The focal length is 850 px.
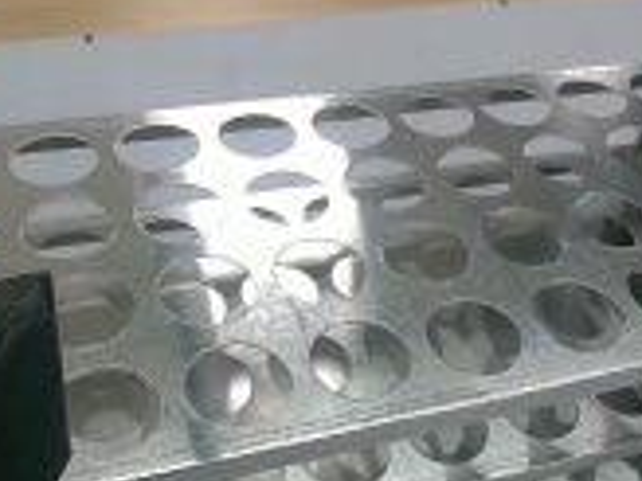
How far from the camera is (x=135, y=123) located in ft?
0.67

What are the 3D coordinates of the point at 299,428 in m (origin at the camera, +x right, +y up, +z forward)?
(-0.004, -0.033, 0.145)

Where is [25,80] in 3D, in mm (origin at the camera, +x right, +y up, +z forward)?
(-116, 63, 343)

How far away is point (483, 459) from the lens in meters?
0.18

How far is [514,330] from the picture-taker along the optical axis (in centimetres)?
16.5

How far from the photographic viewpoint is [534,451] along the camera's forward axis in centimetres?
18.1

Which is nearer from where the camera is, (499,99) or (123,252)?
(123,252)

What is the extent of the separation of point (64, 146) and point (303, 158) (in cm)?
5.5

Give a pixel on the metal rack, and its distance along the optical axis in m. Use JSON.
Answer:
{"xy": [330, 252], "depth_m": 0.176}

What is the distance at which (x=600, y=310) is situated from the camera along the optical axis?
0.17 metres

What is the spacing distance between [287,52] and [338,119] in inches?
6.43

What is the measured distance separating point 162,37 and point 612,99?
0.21 meters

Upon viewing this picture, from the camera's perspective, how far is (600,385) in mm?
162

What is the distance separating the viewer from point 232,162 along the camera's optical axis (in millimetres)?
195

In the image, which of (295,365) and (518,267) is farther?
(518,267)

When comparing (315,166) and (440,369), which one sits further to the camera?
(315,166)

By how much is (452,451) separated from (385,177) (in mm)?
63

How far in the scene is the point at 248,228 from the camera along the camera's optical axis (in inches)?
7.05
